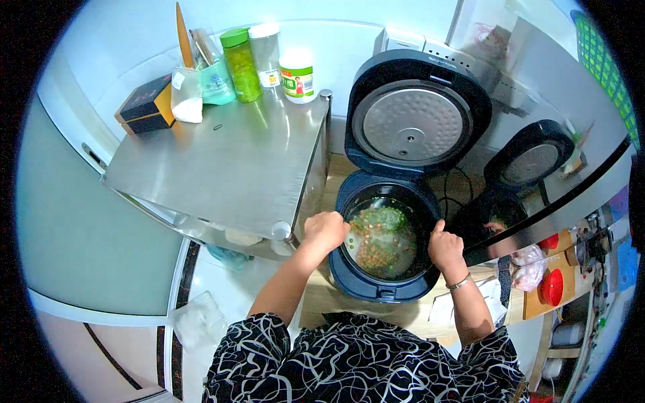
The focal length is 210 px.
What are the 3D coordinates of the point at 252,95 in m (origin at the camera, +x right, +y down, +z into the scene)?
(-0.208, -0.280, 0.460)

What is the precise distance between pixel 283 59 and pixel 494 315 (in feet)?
3.445

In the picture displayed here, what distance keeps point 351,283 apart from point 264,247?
615 millimetres

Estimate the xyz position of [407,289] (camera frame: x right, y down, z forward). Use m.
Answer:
(0.159, 0.182, 0.384)

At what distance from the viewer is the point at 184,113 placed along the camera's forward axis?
0.424 m

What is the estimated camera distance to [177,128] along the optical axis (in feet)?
1.469

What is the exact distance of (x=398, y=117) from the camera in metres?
0.327

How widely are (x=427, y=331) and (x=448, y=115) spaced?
597 millimetres

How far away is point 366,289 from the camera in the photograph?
383 millimetres

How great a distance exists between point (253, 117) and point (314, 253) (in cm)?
40.3

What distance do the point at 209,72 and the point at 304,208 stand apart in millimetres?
537

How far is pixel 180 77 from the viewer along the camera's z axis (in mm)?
351

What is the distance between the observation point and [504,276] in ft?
1.901

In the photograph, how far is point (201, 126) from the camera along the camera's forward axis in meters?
0.459

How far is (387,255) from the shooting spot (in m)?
0.507

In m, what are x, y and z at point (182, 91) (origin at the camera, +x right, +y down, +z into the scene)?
(-0.401, -0.297, 0.382)

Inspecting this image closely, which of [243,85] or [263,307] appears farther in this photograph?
[243,85]

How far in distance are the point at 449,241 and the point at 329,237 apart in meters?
0.237

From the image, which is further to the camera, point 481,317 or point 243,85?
point 243,85

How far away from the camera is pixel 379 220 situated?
0.540 m
